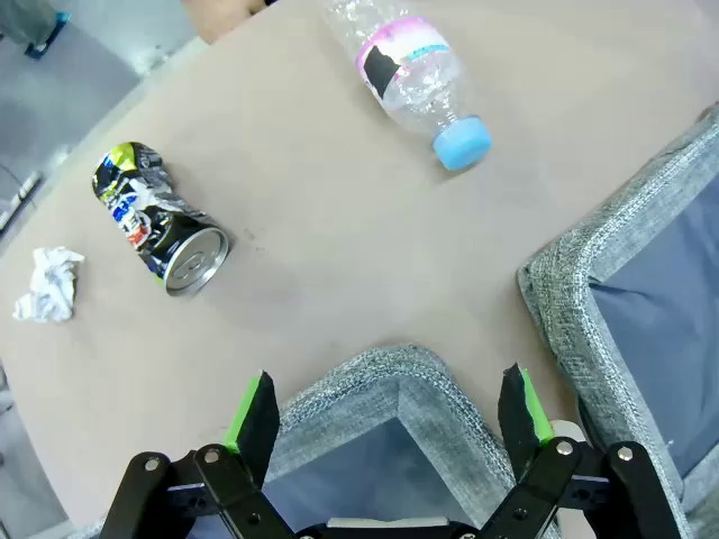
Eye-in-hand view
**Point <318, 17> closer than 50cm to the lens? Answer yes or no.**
yes

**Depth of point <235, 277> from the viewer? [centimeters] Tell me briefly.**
26cm from the camera.

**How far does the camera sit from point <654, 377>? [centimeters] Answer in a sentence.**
It's 20cm away.

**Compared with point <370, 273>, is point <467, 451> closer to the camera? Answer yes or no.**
yes

